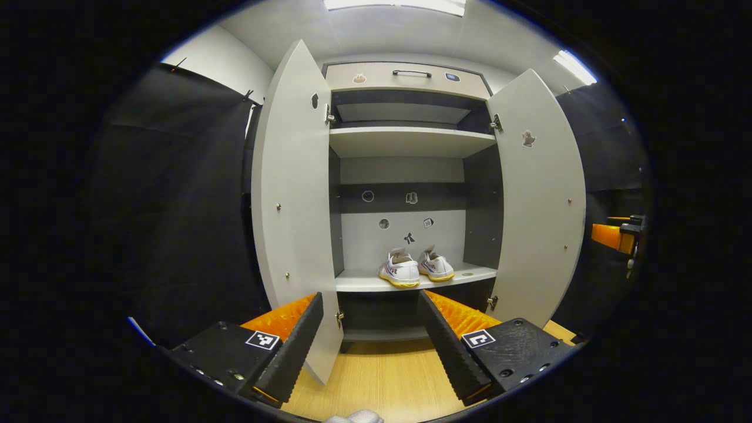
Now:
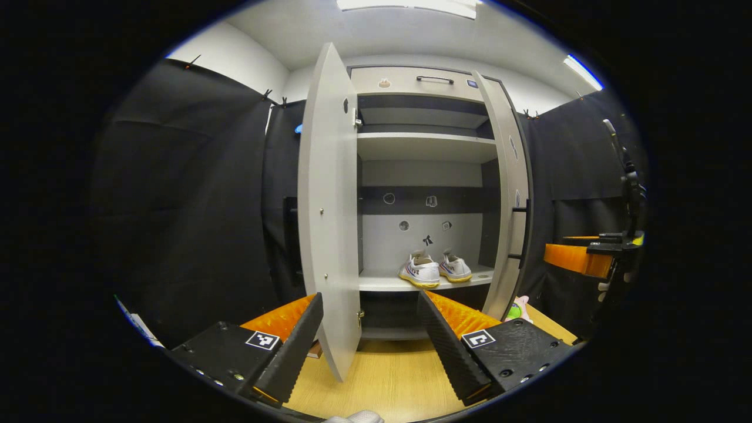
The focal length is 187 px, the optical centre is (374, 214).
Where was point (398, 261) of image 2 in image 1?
[378, 260]
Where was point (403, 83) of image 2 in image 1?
[379, 78]
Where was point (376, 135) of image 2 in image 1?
[350, 130]
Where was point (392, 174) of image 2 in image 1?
[370, 171]
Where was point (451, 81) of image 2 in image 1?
[429, 74]
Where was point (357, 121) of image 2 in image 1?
[329, 117]
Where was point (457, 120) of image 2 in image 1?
[437, 114]
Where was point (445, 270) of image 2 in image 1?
[426, 269]
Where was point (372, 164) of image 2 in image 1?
[350, 161]
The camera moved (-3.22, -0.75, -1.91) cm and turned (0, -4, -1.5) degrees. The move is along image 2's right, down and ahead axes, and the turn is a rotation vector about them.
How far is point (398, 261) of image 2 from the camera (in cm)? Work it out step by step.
Match in image 1: (378, 260)
Lens distortion: too large to triangulate
Estimated depth ≈ 74.3 cm
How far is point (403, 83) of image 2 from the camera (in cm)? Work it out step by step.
Match in image 1: (379, 78)
Lens distortion: too large to triangulate
Estimated depth ≈ 43.5 cm
